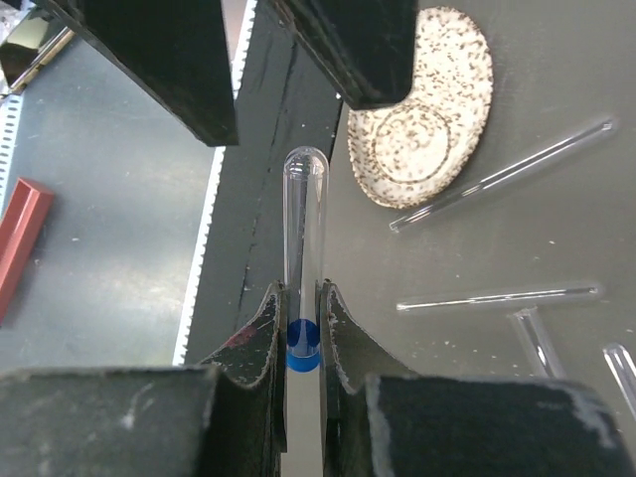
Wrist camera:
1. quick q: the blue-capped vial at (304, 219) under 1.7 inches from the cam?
no
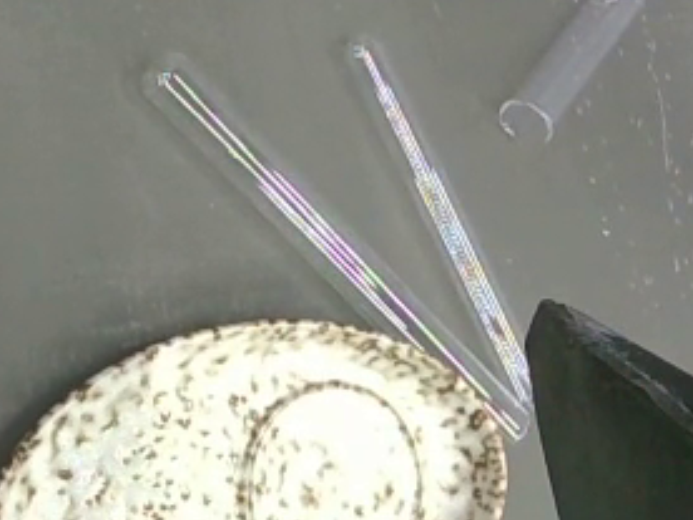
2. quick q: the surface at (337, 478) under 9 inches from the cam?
no
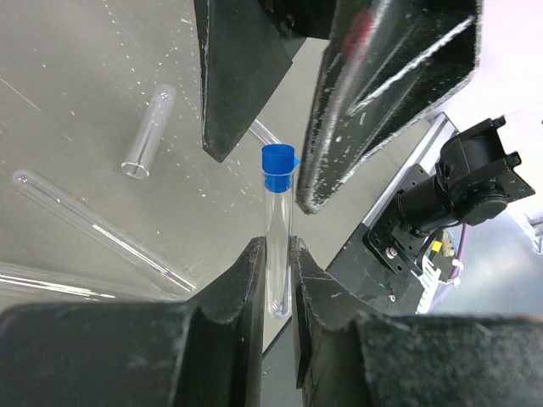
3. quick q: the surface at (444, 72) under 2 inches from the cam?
no
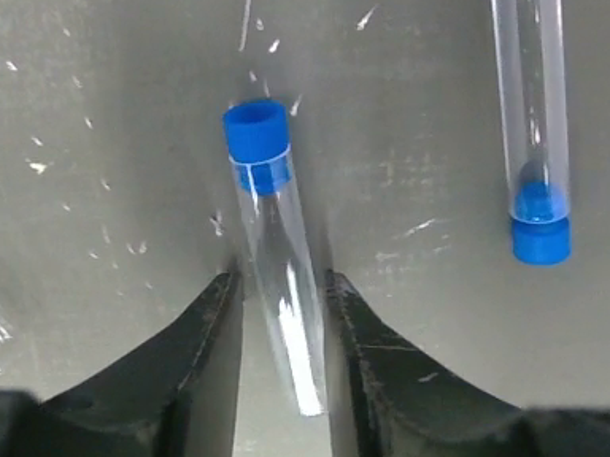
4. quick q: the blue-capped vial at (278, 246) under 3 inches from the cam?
no
